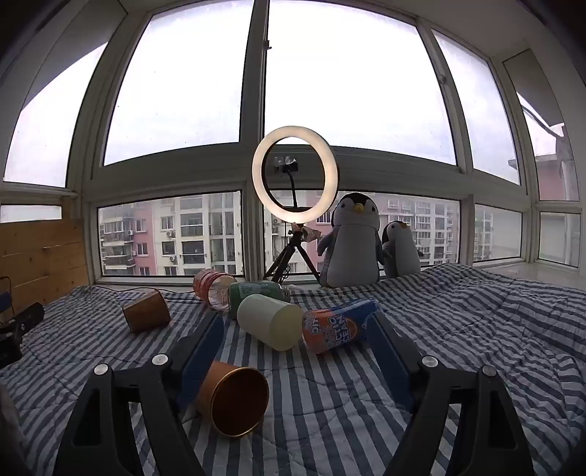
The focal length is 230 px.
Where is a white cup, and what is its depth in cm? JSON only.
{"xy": [273, 321], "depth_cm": 30.8}
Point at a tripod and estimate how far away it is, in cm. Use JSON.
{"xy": [293, 245], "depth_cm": 62.9}
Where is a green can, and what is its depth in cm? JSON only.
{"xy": [238, 291], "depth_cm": 42.8}
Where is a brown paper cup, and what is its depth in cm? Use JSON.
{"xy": [233, 397], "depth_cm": 19.4}
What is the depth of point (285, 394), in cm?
22.4
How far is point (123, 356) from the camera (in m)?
0.257
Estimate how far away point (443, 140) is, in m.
0.759
